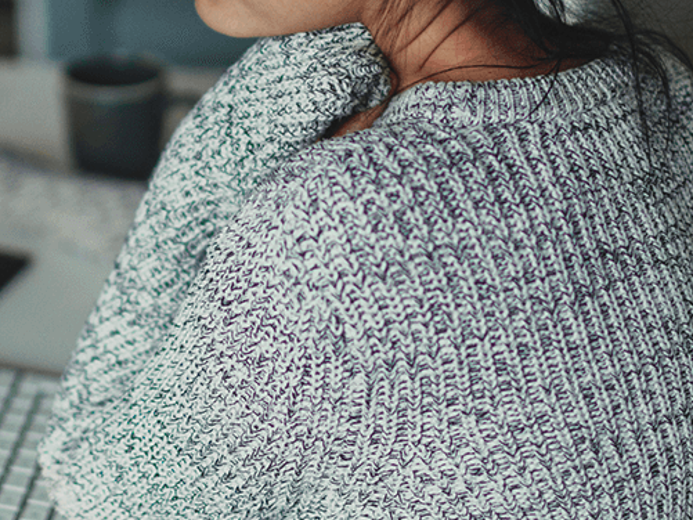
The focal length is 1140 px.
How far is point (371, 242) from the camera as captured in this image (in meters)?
0.59

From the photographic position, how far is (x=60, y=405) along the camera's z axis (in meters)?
0.76

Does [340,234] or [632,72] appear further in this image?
[632,72]

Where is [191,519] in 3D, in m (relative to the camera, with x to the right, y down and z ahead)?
(-0.09, 0.15, 0.66)

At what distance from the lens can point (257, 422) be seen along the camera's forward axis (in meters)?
0.61

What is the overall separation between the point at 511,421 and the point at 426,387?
50 millimetres

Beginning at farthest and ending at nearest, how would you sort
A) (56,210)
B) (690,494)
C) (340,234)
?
(56,210)
(690,494)
(340,234)

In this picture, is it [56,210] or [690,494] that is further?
[56,210]

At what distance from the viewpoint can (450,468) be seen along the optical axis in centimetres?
62

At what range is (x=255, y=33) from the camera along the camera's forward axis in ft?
2.55

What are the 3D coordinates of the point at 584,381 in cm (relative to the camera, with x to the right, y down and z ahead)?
(12, 6, 63)

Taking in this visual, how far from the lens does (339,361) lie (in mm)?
595

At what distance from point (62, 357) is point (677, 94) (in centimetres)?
51

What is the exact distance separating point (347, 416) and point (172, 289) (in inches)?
8.0

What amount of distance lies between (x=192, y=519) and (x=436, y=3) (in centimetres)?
36

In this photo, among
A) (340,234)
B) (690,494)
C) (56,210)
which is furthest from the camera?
(56,210)

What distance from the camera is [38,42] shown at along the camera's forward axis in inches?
117

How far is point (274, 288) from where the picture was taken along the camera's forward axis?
1.94 ft

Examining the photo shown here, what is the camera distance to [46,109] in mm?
1366

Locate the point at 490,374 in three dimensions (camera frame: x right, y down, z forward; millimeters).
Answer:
(73, 59, 613)

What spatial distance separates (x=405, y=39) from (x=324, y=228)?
0.23 meters

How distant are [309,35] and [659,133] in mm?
232

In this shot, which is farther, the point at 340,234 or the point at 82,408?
the point at 82,408
